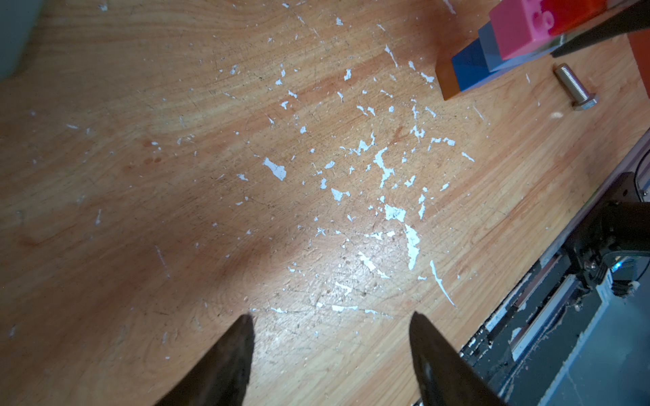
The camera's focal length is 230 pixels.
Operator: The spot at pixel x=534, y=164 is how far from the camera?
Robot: Roughly 28.1 centimetres.
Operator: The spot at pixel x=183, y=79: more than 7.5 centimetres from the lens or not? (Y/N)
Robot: Y.
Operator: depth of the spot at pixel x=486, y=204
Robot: Roughly 24.9 centimetres.
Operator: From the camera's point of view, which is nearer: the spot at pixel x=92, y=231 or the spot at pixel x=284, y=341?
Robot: The spot at pixel x=92, y=231.
